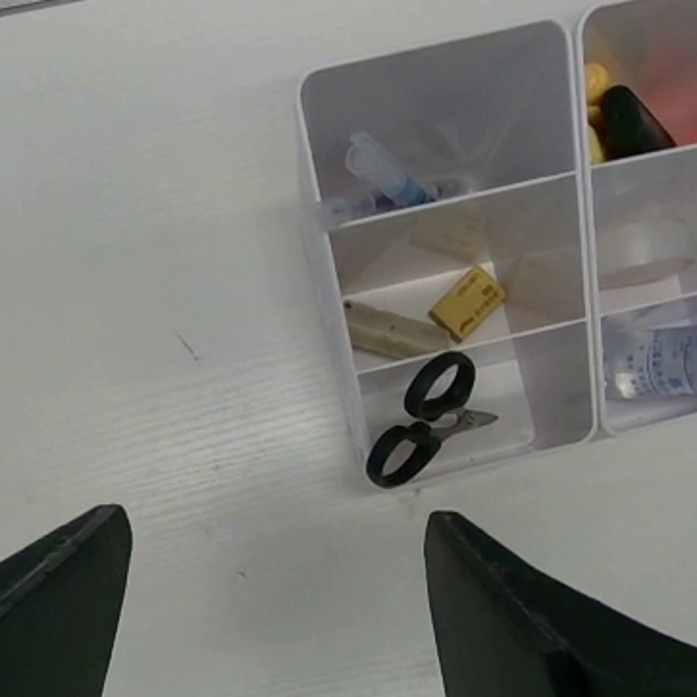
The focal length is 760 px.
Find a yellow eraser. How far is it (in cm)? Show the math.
Pixel: (476, 293)
Edge pixels: (445, 326), (491, 280)
Apparent size = sqrt((491 - 445)^2 + (326 - 280)^2) = 65 px
Actual size ≈ 3.2 cm
Distance from the camera = focal length * actual size / apparent size = 760 * 3.2 / 65 = 37.4 cm
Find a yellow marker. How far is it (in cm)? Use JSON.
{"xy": [595, 76], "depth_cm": 27.7}
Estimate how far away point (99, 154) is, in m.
0.384
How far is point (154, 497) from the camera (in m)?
0.374
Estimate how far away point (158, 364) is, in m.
0.378
